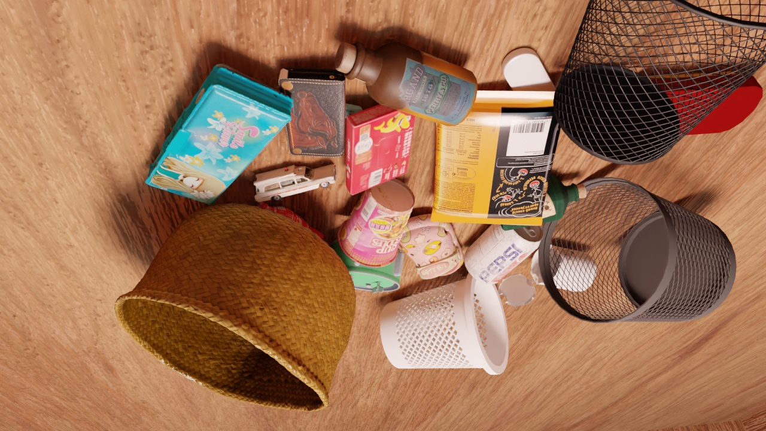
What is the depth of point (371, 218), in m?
0.753
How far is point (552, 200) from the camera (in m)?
0.801
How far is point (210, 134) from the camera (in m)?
0.627
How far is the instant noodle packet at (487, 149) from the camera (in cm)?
73.1
